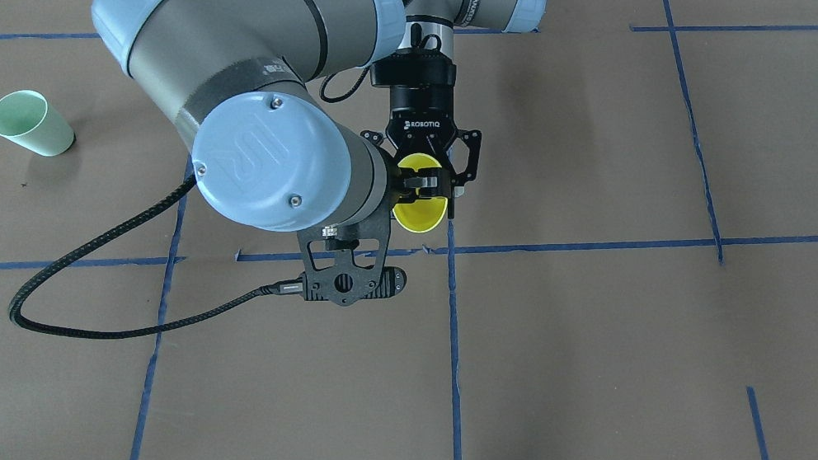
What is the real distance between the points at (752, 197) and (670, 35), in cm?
32.3
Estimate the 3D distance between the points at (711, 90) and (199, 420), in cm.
91.2
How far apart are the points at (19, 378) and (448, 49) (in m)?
0.705
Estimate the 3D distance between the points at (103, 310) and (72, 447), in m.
0.170
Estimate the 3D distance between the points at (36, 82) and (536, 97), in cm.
81.1
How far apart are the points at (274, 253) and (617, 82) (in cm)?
61.1
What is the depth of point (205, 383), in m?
0.748
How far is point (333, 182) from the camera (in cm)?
32.5
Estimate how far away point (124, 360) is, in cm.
75.3
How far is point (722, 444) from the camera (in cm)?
73.5
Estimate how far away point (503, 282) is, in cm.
81.7
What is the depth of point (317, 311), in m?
0.788
